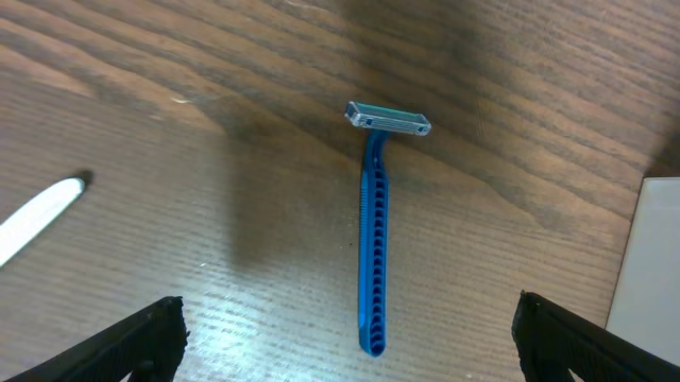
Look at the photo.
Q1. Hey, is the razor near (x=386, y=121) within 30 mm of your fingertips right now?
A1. nope

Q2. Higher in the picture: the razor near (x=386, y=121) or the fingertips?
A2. the razor near (x=386, y=121)

